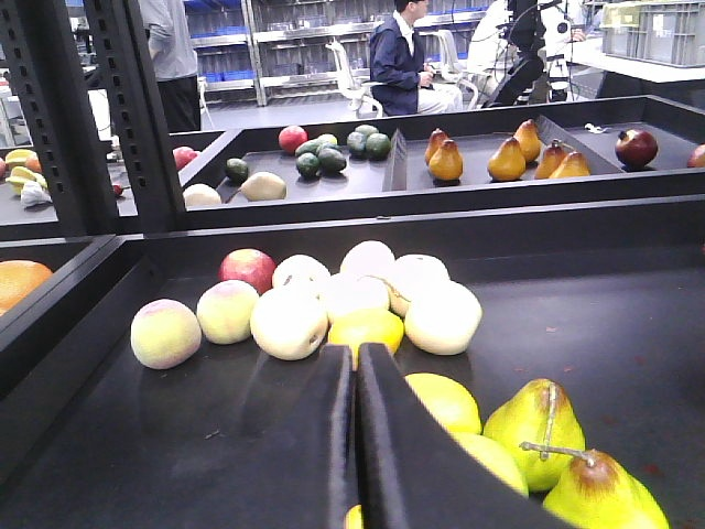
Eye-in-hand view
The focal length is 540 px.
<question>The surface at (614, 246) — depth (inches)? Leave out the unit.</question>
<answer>32.0</answer>
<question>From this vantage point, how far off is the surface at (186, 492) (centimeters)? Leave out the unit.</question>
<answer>46.2</answer>
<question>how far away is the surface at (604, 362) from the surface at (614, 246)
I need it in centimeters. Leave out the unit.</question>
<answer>30.0</answer>
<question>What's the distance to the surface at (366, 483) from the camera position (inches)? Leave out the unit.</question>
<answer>3.8</answer>
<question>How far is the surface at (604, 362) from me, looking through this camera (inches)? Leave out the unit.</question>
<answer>22.5</answer>
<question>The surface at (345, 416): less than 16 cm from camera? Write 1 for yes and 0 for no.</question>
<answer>1</answer>
